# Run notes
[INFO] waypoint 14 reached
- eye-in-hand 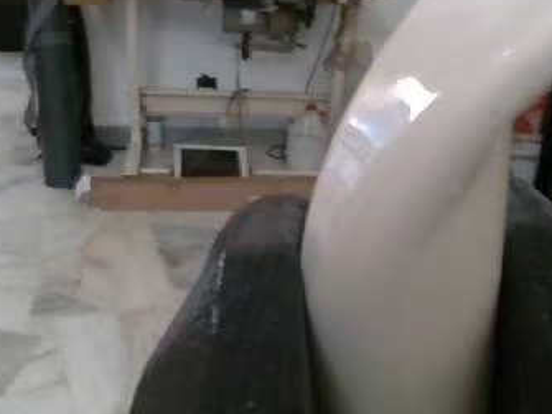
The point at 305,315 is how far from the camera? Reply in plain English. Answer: Depth: 2.7 inches.
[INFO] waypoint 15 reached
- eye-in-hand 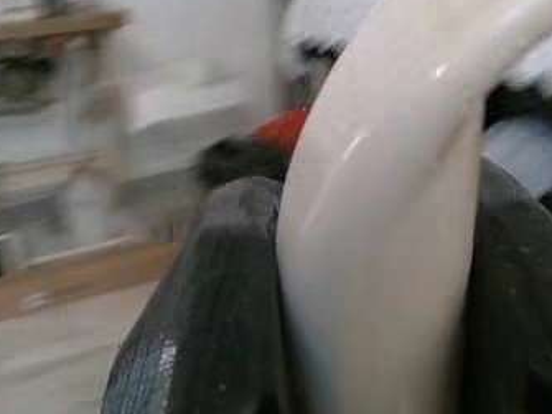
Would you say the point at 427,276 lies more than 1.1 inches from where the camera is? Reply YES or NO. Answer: YES
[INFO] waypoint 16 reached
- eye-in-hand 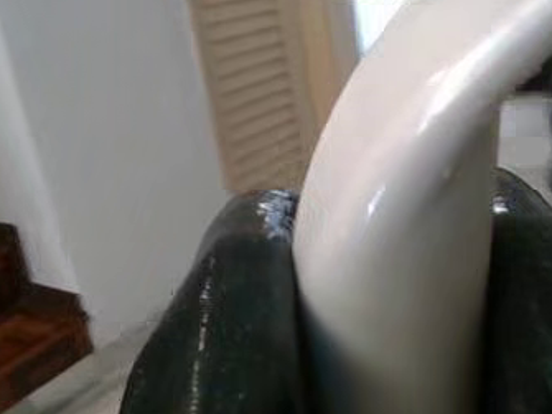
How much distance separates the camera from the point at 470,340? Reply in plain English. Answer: Maybe 2.6 inches.
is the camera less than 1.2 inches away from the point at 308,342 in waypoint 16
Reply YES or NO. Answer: NO
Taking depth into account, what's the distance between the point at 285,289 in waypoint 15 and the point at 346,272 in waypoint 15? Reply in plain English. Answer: Just about 0.3 inches.
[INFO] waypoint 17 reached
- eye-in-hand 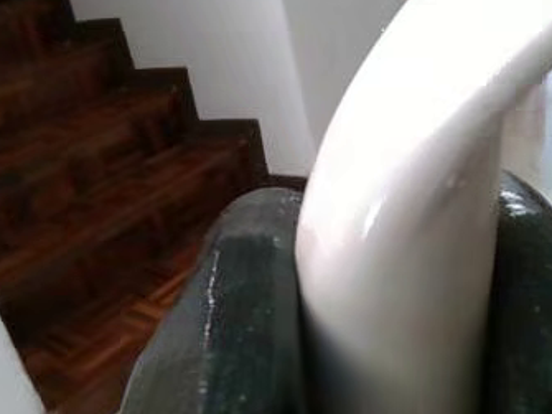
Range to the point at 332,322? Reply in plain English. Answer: 2.6 inches from the camera.
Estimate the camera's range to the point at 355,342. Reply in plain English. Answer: Somewhere near 2.6 inches.
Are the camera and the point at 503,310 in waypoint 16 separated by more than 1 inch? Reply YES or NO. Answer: YES
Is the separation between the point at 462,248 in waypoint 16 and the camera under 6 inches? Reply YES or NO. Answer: YES
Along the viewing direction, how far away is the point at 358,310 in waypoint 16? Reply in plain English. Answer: I'd estimate 2.5 inches.
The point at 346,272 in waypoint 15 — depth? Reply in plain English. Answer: The camera is 2.5 inches from the point at 346,272 in waypoint 15.
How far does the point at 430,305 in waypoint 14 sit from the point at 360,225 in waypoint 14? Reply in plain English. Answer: It's about 0.4 inches.
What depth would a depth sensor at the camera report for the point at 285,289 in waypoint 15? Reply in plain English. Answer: It's roughly 2.7 inches from the lens.
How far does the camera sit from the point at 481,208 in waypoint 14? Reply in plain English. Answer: The depth is 2.4 inches.
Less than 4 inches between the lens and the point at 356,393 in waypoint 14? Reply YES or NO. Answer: YES
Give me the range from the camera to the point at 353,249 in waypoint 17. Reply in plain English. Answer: Estimated at 2.5 inches.
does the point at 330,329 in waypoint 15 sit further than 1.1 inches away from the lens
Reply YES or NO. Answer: YES
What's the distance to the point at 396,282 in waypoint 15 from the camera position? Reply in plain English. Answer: Around 2.5 inches.
